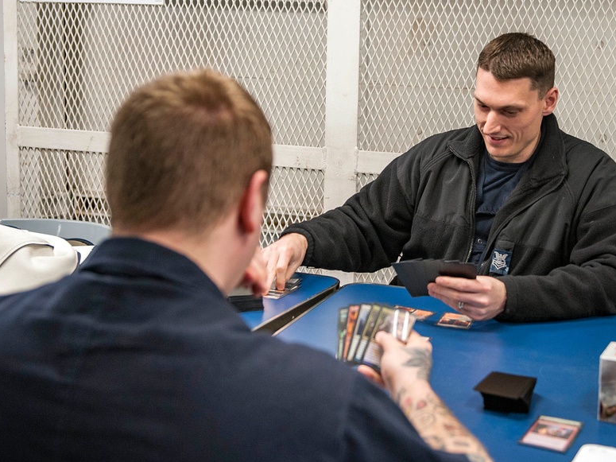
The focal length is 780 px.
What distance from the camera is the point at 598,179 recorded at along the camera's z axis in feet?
8.03

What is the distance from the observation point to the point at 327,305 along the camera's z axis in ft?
7.34

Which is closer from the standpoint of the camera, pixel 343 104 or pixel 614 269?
pixel 614 269

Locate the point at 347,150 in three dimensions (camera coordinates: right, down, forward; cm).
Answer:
(18, -36, 343)

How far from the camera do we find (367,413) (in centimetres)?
90

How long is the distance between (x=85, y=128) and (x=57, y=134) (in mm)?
139

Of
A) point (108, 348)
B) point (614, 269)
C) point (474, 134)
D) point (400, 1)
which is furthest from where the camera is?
point (400, 1)

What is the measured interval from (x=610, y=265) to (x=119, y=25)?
2.58 m

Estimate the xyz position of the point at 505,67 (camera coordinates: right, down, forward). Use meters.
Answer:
(0.64, -0.53, 2.50)

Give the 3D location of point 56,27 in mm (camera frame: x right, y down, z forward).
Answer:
(-1243, -1008, 3864)

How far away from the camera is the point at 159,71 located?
12.3 ft

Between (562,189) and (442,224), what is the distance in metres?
0.42

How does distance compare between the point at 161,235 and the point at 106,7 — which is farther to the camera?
the point at 106,7

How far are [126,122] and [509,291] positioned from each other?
137 centimetres

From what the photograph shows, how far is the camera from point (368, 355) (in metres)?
1.58

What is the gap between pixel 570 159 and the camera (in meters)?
2.54

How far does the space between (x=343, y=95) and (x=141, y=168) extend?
2509 millimetres

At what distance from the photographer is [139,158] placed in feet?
3.22

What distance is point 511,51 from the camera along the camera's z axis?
99.0 inches

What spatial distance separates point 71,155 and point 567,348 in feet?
9.12

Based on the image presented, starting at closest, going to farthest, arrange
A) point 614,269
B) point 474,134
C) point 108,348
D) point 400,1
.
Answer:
point 108,348, point 614,269, point 474,134, point 400,1

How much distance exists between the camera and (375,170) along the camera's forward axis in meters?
3.40

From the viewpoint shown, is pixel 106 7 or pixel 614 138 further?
pixel 106 7
